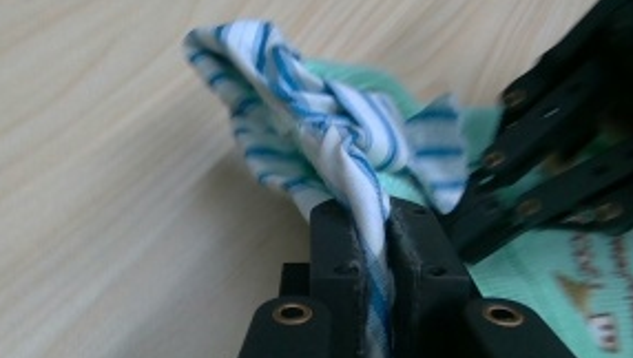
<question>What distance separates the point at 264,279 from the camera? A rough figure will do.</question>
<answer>0.18 meters</answer>
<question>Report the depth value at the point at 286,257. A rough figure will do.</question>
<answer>0.18 meters</answer>
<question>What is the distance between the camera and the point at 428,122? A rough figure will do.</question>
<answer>0.15 meters</answer>
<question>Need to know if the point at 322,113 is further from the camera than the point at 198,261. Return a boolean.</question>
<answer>False</answer>
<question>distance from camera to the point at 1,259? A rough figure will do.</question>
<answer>0.16 meters</answer>
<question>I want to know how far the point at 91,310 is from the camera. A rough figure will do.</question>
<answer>0.16 meters</answer>
